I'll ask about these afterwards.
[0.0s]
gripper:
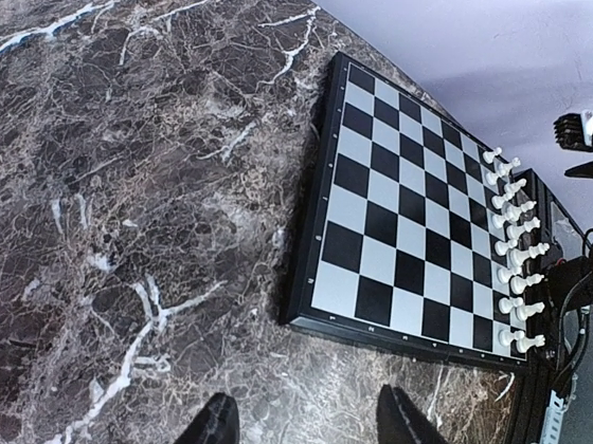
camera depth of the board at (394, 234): 28 cm
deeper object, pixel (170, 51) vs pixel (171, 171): pixel (170, 51)
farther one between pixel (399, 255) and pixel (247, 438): pixel (399, 255)
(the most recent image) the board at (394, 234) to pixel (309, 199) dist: 8 cm
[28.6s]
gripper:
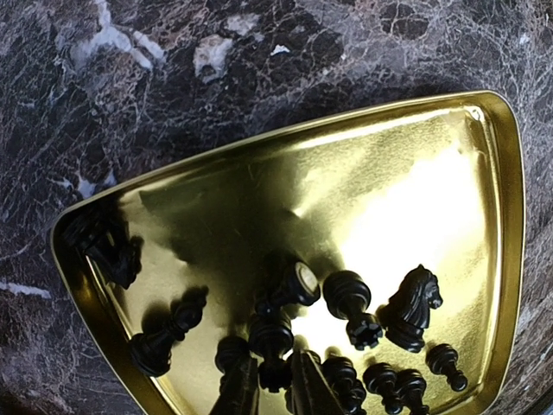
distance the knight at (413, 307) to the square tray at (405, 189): 5 cm
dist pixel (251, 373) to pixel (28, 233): 11 cm
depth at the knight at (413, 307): 10 cm
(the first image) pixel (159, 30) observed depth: 28 cm
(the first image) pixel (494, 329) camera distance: 30 cm
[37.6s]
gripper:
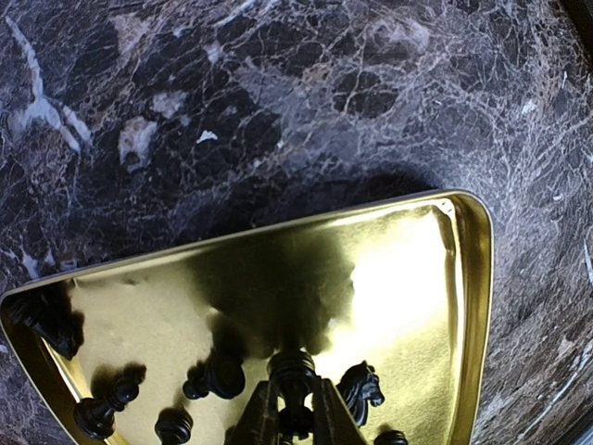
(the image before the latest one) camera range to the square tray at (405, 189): 10 cm
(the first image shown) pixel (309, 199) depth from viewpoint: 26 cm
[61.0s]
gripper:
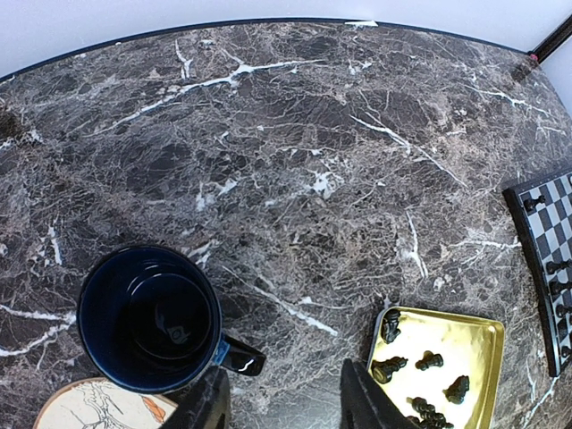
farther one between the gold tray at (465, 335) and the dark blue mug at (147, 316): the gold tray
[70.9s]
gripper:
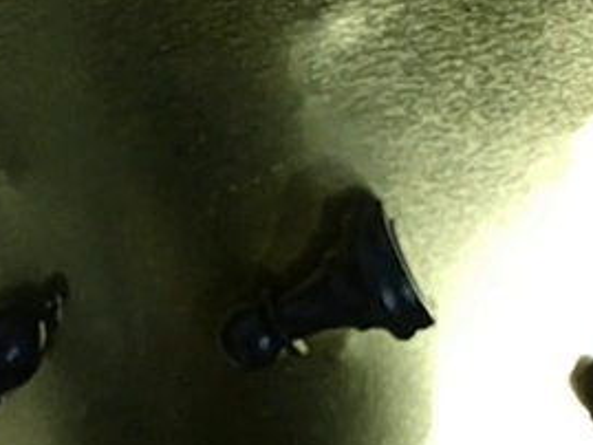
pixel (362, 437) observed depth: 9 cm
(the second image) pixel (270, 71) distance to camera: 9 cm
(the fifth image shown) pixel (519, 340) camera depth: 9 cm
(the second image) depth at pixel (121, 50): 9 cm
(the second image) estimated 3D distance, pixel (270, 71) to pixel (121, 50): 5 cm
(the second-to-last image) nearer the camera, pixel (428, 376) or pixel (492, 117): pixel (428, 376)
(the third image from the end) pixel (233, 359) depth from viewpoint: 10 cm
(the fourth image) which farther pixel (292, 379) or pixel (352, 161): pixel (352, 161)
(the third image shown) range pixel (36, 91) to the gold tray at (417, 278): 15 cm
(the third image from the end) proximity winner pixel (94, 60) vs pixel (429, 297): pixel (94, 60)
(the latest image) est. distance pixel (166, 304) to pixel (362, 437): 3 cm
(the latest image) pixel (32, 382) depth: 9 cm
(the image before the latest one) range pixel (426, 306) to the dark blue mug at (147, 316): 26 cm
